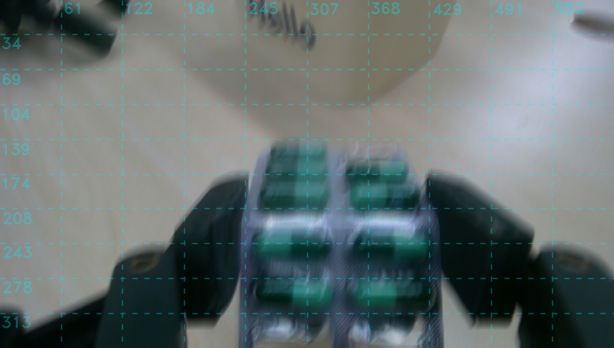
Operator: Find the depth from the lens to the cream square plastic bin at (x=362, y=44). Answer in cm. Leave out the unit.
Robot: 19.7
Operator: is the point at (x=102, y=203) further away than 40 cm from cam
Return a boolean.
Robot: false
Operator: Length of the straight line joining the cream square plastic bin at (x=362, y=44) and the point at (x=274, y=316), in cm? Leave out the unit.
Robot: 17.4
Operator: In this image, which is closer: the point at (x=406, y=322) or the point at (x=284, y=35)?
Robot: point at (x=406, y=322)
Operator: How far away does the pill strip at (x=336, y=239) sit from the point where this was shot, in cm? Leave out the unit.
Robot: 7.7
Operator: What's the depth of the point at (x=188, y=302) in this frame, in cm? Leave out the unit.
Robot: 7.0
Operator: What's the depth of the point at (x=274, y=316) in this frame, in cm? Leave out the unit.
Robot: 7.5
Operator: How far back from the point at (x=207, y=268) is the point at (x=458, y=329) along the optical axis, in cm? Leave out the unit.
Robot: 7.3
